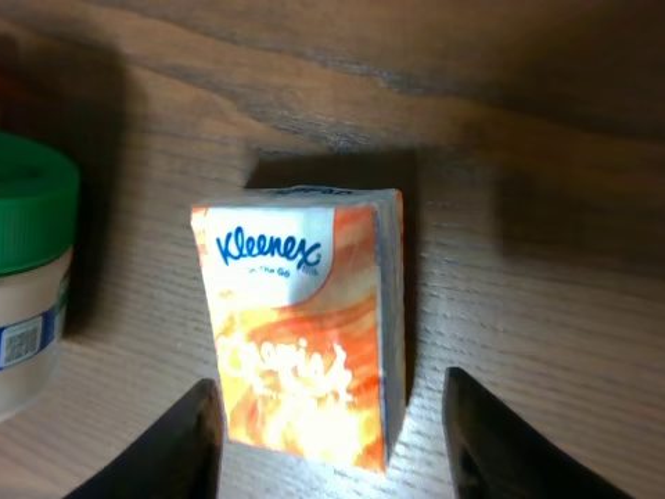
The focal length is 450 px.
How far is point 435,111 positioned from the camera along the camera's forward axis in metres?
0.12

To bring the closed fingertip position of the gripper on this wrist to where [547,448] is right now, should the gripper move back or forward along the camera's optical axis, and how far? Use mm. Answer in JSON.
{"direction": "back", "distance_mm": 30}

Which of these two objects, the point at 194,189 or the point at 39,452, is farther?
the point at 39,452

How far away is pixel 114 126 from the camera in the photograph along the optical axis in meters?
0.15

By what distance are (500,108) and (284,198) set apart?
6.0cm

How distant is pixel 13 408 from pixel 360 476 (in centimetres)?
12.0

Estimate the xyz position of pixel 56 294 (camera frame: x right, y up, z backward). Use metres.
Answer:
(-0.091, -0.015, -0.145)

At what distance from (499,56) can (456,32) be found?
0.040 feet

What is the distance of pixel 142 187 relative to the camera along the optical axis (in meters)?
0.15

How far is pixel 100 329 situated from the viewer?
177 mm

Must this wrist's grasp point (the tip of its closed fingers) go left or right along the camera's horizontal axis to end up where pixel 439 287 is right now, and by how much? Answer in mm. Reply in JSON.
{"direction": "right", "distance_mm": 34}

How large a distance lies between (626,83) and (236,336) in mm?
112

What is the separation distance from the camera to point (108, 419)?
0.621 feet

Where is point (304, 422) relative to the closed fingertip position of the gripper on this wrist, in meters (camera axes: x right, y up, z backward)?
(-0.005, -0.010, -0.021)

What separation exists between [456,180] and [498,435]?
0.07m

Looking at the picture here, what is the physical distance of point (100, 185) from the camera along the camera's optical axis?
15.8 centimetres

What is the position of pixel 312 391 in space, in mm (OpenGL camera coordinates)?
(-5, -36, -113)

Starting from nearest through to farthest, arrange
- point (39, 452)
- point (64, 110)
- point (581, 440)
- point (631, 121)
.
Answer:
point (631, 121) < point (581, 440) < point (64, 110) < point (39, 452)

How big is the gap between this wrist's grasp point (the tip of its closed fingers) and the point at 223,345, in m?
0.04

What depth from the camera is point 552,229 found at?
0.12 m

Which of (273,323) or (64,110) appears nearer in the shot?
(273,323)

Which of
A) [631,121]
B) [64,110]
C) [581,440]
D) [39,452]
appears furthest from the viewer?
[39,452]

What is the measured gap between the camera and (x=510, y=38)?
11.0cm

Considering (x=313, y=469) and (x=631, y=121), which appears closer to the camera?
(x=631, y=121)

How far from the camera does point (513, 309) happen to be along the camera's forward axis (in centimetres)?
12.7

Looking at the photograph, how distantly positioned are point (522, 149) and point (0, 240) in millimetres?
142

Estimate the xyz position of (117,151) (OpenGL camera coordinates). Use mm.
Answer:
(-74, 34, -152)
